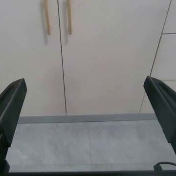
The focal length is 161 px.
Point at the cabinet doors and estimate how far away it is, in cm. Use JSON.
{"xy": [108, 49], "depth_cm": 67.6}
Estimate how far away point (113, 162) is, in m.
0.83
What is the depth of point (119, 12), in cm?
59.1
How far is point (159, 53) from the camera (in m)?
0.69
